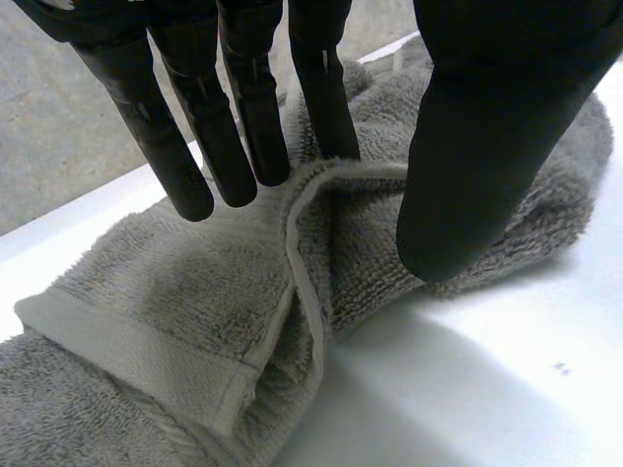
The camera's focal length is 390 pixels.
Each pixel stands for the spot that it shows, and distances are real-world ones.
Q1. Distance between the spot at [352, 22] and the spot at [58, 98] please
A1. 52.1 centimetres.

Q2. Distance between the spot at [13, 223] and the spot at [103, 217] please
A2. 15.2 centimetres.

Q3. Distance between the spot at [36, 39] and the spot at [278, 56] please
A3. 34.7 centimetres.

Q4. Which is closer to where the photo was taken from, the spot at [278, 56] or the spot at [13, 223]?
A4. The spot at [13, 223].

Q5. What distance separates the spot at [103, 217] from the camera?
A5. 47.1 centimetres.

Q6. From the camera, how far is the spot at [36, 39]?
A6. 48.8 centimetres.

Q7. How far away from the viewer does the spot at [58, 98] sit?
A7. 51.3 centimetres.

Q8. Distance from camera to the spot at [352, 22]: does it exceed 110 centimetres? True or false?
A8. False.

